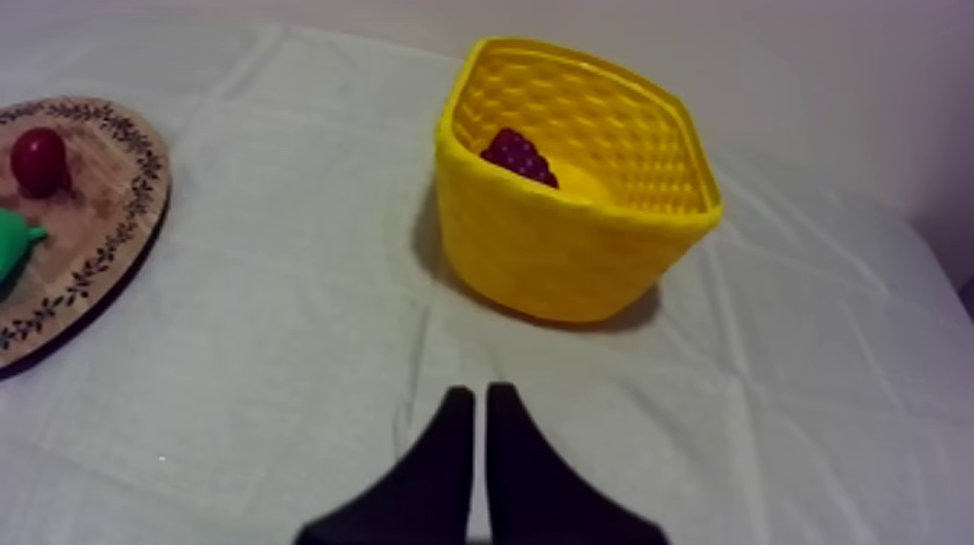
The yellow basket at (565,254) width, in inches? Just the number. 6.2
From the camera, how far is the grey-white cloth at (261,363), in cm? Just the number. 28.5
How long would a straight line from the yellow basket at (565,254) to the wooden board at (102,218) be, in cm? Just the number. 30.6
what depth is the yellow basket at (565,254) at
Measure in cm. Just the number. 30.6
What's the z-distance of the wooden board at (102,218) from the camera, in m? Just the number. 0.310
